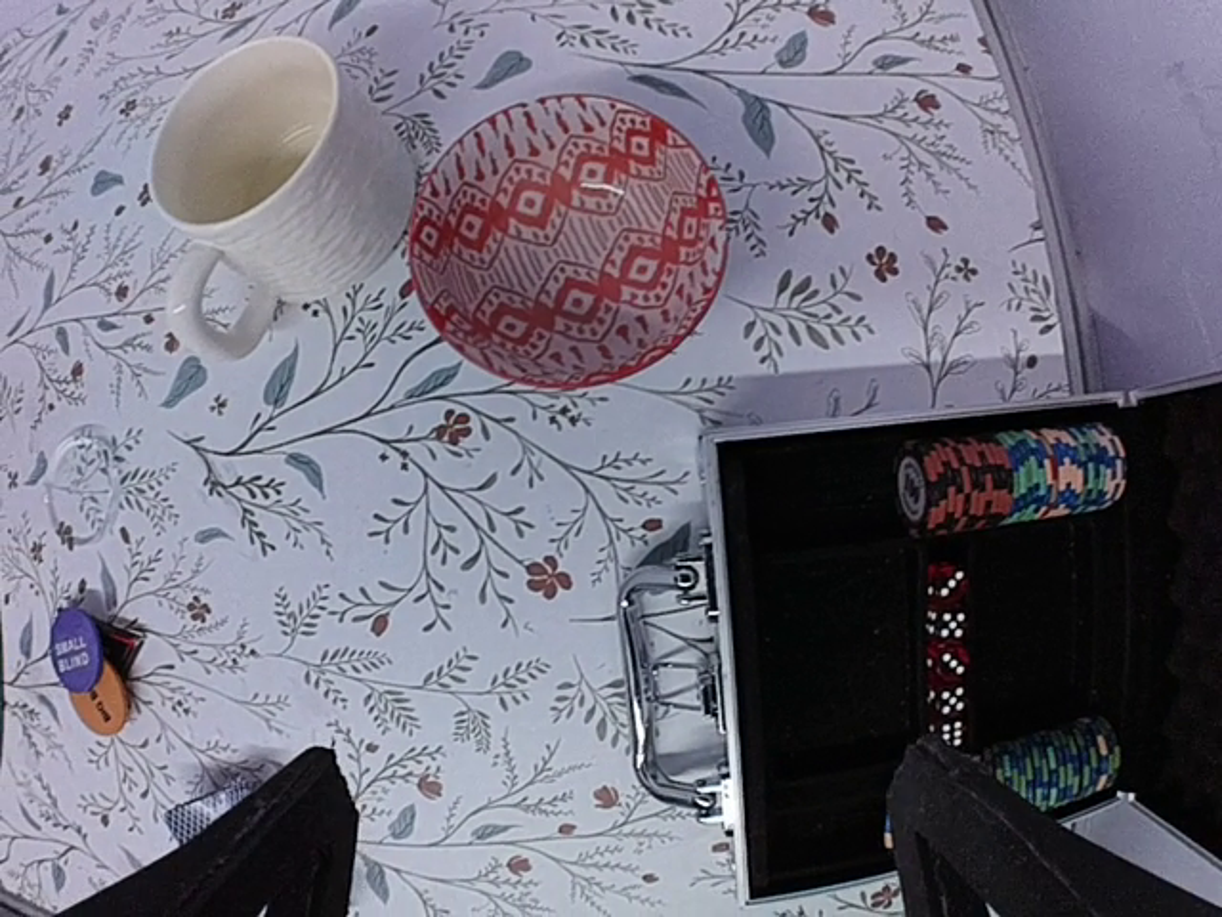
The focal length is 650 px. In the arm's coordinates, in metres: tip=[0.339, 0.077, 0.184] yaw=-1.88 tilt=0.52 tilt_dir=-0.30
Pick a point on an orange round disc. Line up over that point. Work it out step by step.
Orange round disc: pixel (104, 707)
Where the gripper would land: (624, 617)
Error right in the picture ≈ -0.278 m
Error up in the picture ≈ -0.062 m
Picture right, in the arm's axes = (cos(yaw), sin(yaw)) = (cos(-1.88), sin(-1.88)) = (-0.304, -0.953)
Picture up, in the arm's axes = (-sin(yaw), cos(yaw)) = (0.953, -0.304)
Move = error right × picture right + error up × picture up = -0.278 × (-0.304, -0.953) + (-0.062) × (0.953, -0.304) = (0.025, 0.284) m
Target = tip + move = (0.339, 0.077) + (0.025, 0.284) = (0.364, 0.361) m
Length of the move = √(0.025² + 0.284²) = 0.285 m
Lined up before the move (within 0.02 m)? 0.285 ≥ 0.02, so no
